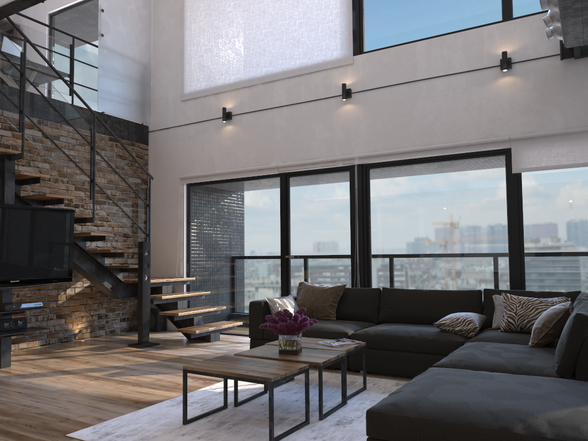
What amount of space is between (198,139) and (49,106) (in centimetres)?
223

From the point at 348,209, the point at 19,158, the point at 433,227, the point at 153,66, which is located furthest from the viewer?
the point at 153,66

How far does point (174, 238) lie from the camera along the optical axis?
7126 millimetres

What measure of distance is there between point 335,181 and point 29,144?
11.7ft

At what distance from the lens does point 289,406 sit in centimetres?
340

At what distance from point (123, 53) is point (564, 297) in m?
6.18

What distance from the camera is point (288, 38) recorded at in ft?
20.7

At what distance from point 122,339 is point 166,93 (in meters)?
3.49

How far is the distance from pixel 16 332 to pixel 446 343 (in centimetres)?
376

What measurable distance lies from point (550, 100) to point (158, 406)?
14.2 ft

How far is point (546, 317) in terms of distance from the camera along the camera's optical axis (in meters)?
3.51

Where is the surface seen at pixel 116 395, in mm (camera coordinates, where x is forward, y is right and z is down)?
(3735, -1299, 1229)

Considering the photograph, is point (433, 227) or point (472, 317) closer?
point (472, 317)

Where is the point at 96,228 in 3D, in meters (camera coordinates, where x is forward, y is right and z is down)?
(6.64, -2.57, 0.00)

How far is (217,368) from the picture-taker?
2973 mm

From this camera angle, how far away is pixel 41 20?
29.4 feet

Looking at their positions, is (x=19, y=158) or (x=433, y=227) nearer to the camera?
(x=19, y=158)

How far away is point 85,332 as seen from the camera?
21.1ft

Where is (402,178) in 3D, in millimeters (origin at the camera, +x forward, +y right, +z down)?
(5577, 1186, -542)

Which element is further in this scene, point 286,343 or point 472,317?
point 472,317

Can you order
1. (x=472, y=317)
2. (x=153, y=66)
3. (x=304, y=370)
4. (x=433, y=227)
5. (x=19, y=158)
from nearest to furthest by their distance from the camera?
(x=304, y=370)
(x=472, y=317)
(x=19, y=158)
(x=433, y=227)
(x=153, y=66)

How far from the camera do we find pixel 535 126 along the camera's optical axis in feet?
15.9

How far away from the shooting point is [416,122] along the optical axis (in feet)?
17.8
